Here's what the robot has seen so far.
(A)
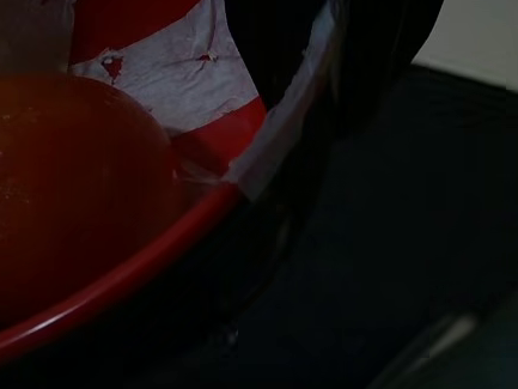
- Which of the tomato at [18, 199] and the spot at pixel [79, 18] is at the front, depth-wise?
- The tomato at [18, 199].
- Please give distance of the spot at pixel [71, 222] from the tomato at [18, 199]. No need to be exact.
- 10mm.
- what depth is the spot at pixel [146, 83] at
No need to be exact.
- 136mm.
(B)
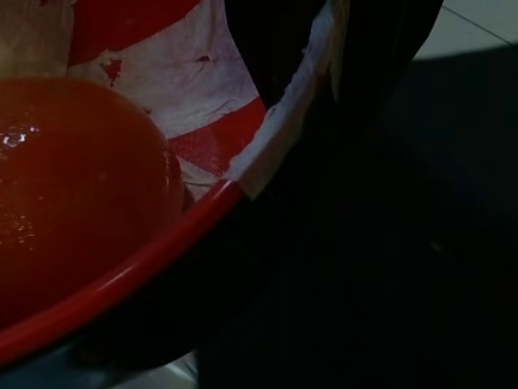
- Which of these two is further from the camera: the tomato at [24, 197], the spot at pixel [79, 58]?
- The spot at pixel [79, 58].
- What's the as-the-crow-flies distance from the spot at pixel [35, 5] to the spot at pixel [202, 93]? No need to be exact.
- 58mm.
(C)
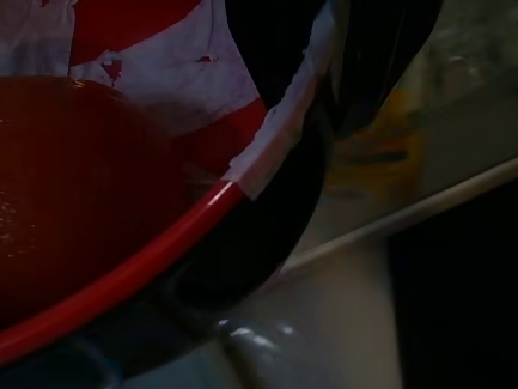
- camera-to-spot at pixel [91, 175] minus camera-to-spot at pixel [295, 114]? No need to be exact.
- 29mm.
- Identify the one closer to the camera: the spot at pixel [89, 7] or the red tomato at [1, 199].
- The red tomato at [1, 199].
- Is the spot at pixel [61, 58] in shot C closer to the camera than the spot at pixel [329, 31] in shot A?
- No.
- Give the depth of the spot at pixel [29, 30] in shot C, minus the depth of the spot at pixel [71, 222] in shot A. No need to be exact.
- 39mm.
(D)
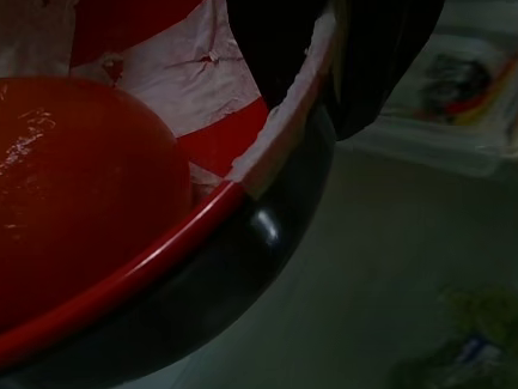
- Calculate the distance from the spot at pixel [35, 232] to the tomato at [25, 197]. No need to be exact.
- 7mm.
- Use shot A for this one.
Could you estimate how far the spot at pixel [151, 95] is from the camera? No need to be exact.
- 135mm.
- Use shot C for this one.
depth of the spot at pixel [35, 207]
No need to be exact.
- 82mm.
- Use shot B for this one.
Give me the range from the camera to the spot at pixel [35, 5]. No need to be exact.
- 142mm.
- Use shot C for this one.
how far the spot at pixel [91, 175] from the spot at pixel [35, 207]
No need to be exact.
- 11mm.
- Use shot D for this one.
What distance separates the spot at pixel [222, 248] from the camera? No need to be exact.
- 64mm.
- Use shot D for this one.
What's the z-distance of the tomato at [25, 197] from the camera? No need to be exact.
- 90mm.
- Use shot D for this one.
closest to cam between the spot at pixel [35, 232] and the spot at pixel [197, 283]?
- The spot at pixel [197, 283].
